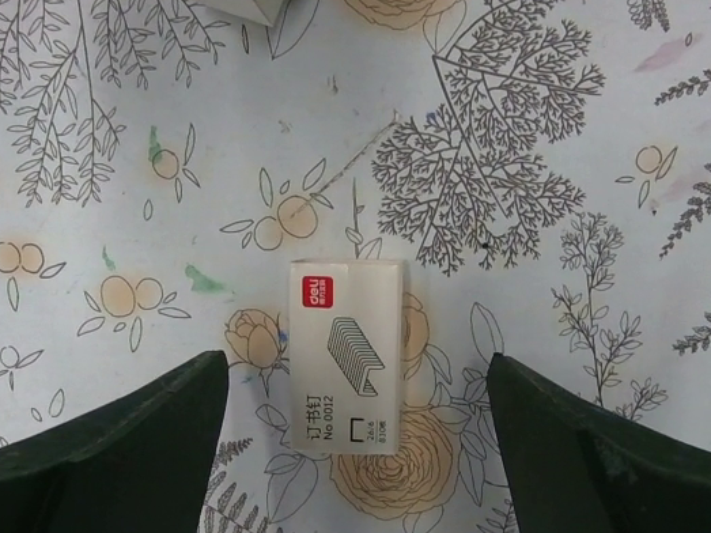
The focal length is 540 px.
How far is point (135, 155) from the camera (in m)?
0.157
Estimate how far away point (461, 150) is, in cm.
15.3
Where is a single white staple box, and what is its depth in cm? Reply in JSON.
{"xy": [344, 380], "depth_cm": 14.7}
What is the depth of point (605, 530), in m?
0.079
